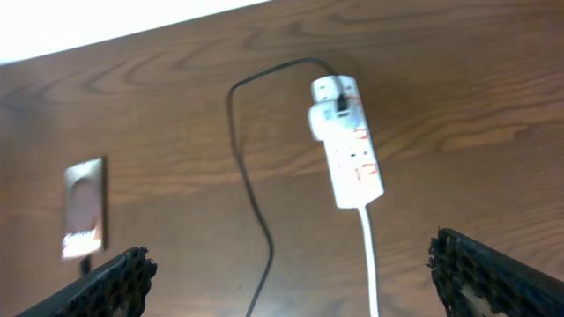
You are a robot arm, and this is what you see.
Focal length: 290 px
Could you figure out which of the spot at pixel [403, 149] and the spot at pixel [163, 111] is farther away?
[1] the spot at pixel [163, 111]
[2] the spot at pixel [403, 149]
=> 1
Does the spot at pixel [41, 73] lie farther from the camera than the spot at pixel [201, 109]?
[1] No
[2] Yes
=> 2
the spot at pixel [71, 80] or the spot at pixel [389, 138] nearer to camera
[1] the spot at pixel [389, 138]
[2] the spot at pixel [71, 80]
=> 1
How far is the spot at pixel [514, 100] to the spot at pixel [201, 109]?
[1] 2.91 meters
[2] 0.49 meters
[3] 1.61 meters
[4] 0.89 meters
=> 2
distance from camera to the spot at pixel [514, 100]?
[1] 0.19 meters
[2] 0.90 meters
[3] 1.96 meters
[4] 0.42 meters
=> 4
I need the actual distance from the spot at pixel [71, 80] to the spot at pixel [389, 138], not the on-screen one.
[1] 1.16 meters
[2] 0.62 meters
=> 2
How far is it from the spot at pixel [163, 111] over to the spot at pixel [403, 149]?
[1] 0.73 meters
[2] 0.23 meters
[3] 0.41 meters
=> 3
